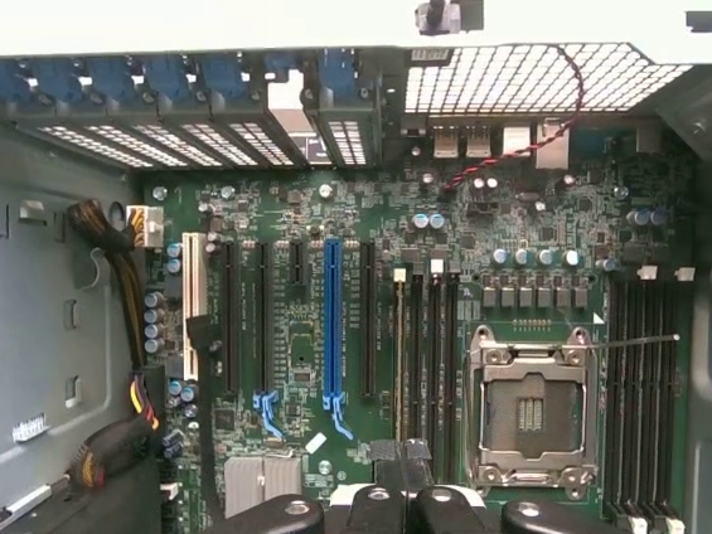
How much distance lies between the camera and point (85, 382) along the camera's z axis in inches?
10.09

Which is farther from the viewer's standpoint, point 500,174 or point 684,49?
point 500,174

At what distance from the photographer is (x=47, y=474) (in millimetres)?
225

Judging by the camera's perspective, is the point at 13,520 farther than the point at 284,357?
No

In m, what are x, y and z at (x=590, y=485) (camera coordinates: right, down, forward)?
(0.138, 0.129, 0.283)

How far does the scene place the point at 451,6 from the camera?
0.470 feet

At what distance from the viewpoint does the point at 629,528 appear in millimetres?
268

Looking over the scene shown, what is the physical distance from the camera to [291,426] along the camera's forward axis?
297 millimetres

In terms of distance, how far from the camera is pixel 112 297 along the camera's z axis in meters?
0.282

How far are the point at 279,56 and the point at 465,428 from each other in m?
0.223

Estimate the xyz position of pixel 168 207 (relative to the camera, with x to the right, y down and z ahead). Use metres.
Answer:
(-0.113, -0.036, 0.302)

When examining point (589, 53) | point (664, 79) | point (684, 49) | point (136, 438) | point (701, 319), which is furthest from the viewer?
point (701, 319)

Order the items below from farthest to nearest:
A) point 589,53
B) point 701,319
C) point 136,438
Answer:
1. point 701,319
2. point 136,438
3. point 589,53

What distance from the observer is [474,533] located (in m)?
0.089

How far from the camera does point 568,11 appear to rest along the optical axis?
140 millimetres

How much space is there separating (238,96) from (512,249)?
17.6cm

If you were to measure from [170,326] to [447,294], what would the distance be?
0.168 metres

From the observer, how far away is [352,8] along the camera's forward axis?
0.144 meters

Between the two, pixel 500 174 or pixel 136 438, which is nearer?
pixel 136 438

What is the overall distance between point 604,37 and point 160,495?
0.991 feet

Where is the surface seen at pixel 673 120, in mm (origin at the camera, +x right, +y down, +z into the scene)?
(147, -68, 228)

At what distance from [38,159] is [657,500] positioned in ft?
1.215

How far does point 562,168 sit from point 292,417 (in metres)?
0.208
